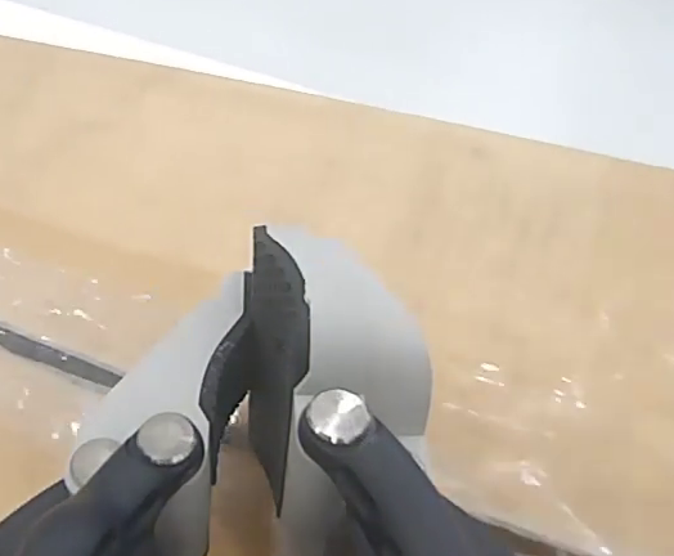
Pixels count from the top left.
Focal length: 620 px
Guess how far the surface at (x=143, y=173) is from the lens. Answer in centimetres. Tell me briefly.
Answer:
Looks like 19 cm.
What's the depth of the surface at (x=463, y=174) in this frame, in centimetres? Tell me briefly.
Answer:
18 cm from the camera.
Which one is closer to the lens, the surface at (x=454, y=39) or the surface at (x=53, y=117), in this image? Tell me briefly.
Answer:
The surface at (x=53, y=117) is closest.
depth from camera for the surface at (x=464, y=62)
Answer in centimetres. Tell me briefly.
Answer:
Its depth is about 153 cm.
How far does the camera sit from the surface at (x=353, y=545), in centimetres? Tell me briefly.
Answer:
I'd say 8 cm.
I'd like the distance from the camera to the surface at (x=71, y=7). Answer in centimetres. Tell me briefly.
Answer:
Roughly 175 cm from the viewpoint.
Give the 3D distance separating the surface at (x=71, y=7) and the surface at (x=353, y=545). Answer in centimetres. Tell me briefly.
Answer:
I get 203 cm.
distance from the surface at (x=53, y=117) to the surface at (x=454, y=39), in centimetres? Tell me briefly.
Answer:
I get 153 cm.
